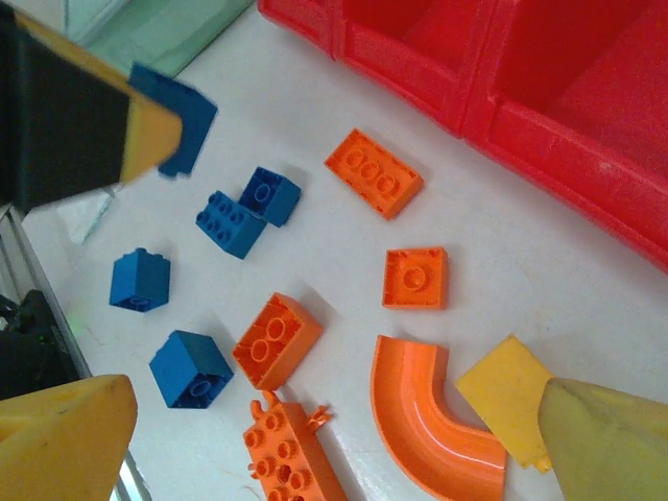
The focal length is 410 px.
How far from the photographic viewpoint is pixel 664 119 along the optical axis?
186mm

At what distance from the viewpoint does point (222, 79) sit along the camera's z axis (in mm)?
399

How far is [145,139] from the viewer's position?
0.161 meters

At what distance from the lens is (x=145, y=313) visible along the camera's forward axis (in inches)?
13.52

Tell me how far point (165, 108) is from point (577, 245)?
199 millimetres

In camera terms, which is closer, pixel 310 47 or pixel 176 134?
pixel 176 134

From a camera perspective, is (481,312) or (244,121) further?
(244,121)

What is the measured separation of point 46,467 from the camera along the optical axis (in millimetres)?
67

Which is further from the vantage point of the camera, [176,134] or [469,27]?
[469,27]

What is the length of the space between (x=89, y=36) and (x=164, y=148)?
311mm

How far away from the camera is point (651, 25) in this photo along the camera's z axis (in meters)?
0.201

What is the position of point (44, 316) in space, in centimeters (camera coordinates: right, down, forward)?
(-29.4, 6.8, 41.5)

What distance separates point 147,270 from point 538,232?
279mm

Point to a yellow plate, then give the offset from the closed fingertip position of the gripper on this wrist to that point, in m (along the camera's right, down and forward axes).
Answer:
[510,391], offset (0.068, 0.021, 0.064)

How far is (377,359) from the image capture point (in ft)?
0.669

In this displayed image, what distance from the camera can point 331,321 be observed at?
9.70 inches

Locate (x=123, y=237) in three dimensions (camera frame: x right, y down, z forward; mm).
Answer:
(-205, -13, 401)

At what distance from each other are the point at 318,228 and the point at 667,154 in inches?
7.32
